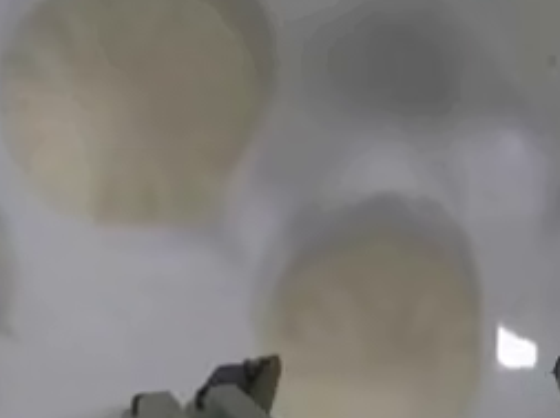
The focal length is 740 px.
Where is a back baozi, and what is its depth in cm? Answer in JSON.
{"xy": [379, 310], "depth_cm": 27.8}
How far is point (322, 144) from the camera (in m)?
0.267
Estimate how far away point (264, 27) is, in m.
0.254
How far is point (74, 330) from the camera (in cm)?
24.5
